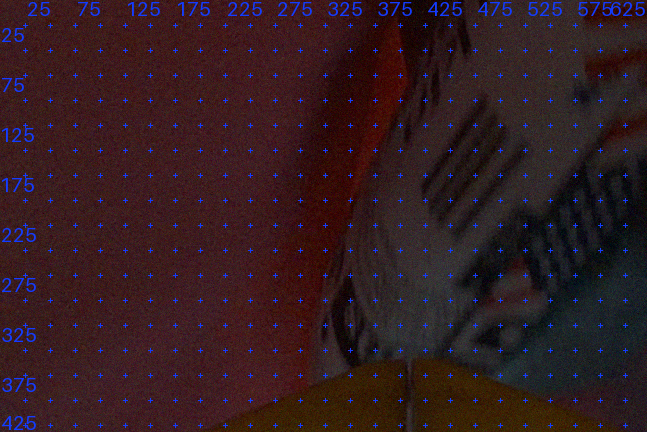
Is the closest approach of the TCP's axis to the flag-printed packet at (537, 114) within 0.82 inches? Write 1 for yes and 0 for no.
0
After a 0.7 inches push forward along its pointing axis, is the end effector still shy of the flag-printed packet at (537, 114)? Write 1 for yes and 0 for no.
1
